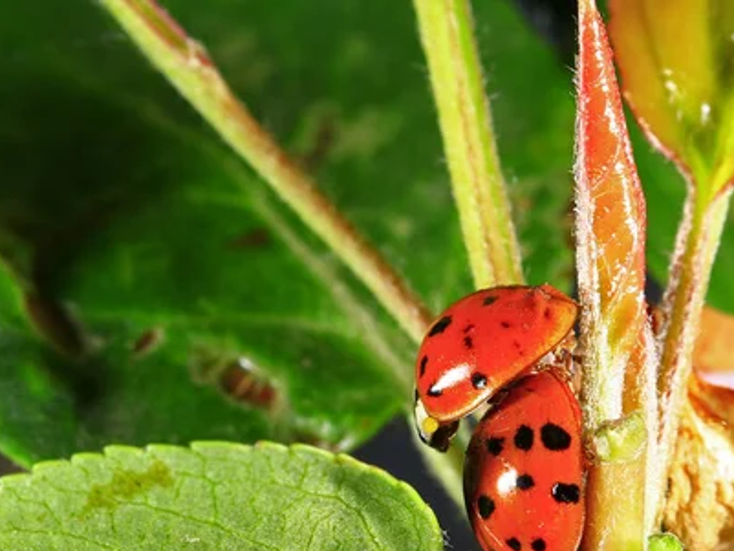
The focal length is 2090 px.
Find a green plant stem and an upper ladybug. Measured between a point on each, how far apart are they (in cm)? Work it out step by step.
Green plant stem: pixel (683, 315), depth ≈ 6.5 cm
Upper ladybug: pixel (484, 352), depth ≈ 6.5 cm
Offset across the image ≈ 0.6 cm
Depth offset = 6.5 − 6.5 = 0.0 cm
Distance = √(offset across the image² + depth offset²) = √(0.6² + 0.0²) = 0.6 cm
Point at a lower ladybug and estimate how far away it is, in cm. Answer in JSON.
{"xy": [529, 482], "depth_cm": 6.2}
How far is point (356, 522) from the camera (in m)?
0.062
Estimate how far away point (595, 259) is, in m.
0.060
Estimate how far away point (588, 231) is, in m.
0.060
